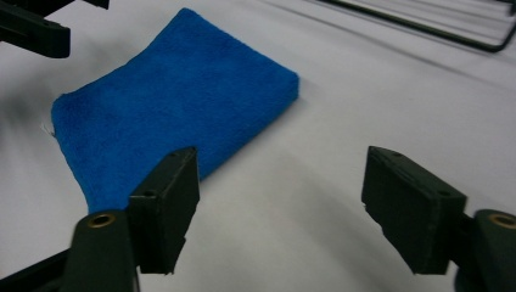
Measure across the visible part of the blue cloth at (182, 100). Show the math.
True size: about 15.5 cm
Opposite edges: (75, 177), (254, 50)
Size in the image = sqrt((254 - 75)^2 + (177 - 50)^2) = 219 px
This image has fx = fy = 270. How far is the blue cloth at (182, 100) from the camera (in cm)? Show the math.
Distance from the camera = focal length * true size / size in the image = 270 * 15.5 / 219 = 19.1 cm
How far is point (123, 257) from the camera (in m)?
0.053
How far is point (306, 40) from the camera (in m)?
0.219
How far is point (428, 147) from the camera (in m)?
0.144
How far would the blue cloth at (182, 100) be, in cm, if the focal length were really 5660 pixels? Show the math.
Distance from the camera = focal length * true size / size in the image = 5660 * 15.5 / 219 = 400.6 cm
